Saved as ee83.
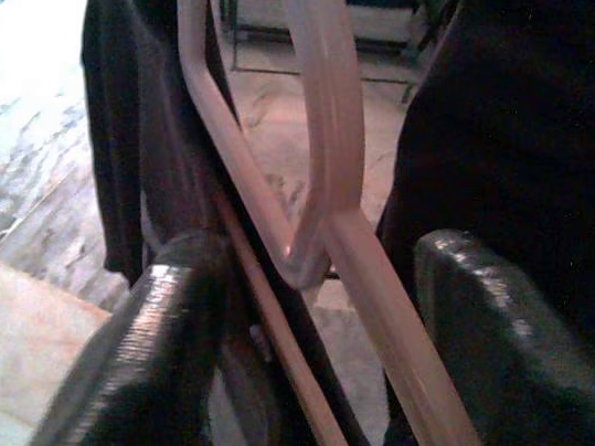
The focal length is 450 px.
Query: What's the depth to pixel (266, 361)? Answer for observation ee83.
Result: It's about 11.9 cm away.
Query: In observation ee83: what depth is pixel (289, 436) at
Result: Roughly 12.0 cm.
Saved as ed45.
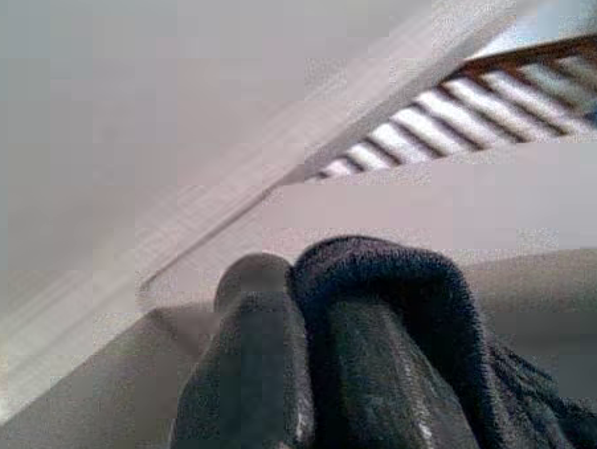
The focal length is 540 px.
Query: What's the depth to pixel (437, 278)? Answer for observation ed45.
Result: Roughly 7.5 cm from the viewpoint.
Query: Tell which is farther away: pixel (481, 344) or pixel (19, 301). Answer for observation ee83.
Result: I think pixel (19, 301).
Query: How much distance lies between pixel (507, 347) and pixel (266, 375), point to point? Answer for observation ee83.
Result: It's about 7.0 cm.
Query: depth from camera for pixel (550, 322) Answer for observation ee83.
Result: It's 6.5 cm away.
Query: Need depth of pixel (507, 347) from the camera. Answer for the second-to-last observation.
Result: Close to 6.5 cm.
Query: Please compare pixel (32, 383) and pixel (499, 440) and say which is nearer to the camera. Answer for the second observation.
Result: Looks like pixel (499, 440).
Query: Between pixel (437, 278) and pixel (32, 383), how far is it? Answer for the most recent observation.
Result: Around 115.5 cm.
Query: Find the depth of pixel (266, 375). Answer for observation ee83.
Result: Looks like 11.9 cm.
